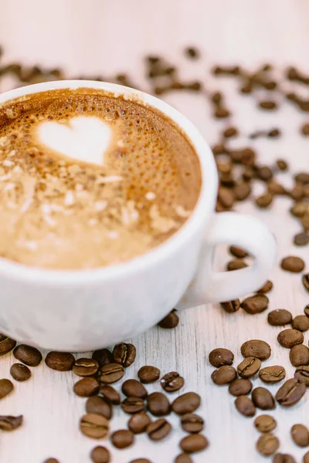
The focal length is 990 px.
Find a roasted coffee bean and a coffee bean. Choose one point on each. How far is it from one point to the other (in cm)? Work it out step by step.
Roasted coffee bean: pixel (59, 360), depth ≈ 37.6 cm
Coffee bean: pixel (290, 393), depth ≈ 37.1 cm
Offset across the image ≈ 8.8 cm
Depth offset = 37.6 - 37.1 = 0.5 cm
Total distance = √(offset across the image² + depth offset²) = √(8.8² + 0.5²) = 8.8 cm
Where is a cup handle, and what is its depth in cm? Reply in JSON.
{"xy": [234, 278], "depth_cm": 36.7}
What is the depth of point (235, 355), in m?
0.391
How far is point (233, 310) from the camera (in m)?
0.403
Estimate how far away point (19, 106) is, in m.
0.376
